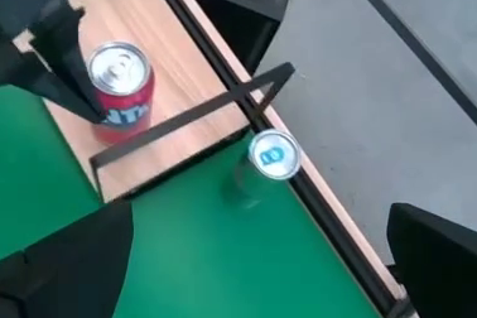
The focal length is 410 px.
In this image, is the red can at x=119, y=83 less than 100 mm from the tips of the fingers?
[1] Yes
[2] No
[2] No

